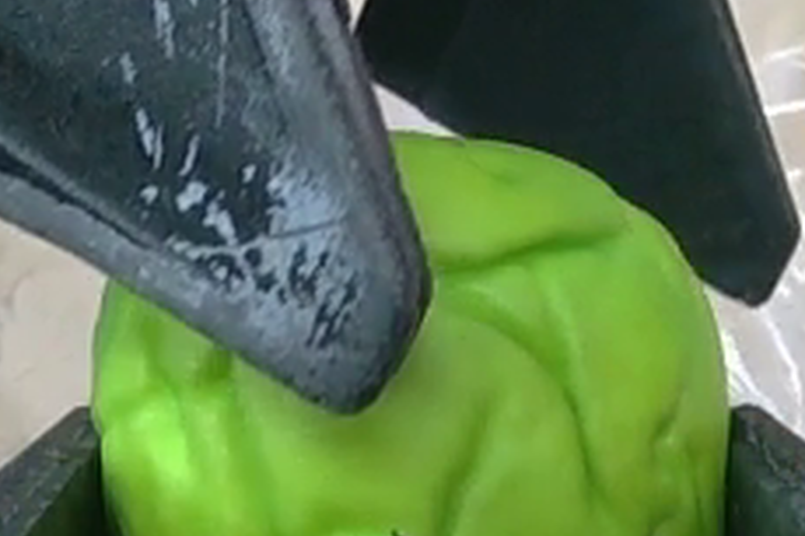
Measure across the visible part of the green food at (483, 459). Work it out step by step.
Real size ≈ 5.7 cm
Edge pixels: (110, 495), (727, 437)
Apparent size = √((727 − 110)² + (495 − 437)²) = 620 px
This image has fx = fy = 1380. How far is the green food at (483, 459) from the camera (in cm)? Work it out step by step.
Depth = focal length × real size ÷ apparent size = 1380 × 5.7 ÷ 620 = 12.7 cm
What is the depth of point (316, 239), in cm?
10.1
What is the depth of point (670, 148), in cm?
18.6
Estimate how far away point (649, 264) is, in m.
0.13
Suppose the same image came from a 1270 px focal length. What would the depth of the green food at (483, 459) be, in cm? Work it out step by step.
Depth = focal length × real size ÷ apparent size = 1270 × 5.7 ÷ 620 = 11.7 cm
